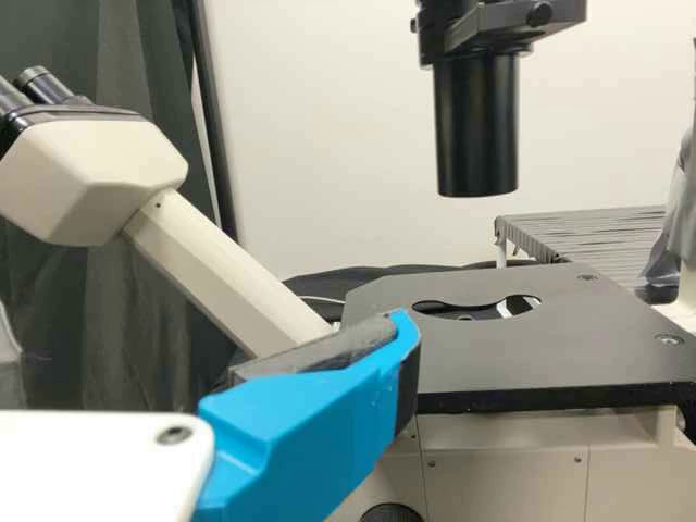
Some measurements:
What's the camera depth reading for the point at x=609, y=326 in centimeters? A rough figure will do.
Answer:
27 centimeters
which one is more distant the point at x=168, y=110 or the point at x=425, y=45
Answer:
The point at x=168, y=110
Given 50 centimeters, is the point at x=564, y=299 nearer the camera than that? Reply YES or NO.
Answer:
YES
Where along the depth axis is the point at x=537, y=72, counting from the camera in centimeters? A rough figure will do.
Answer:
103 centimeters
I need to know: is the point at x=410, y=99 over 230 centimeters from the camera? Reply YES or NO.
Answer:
NO
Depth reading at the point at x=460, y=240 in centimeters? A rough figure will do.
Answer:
114 centimeters
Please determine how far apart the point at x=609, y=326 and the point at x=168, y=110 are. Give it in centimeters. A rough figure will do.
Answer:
97 centimeters
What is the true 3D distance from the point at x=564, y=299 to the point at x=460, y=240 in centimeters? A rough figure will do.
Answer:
85 centimeters
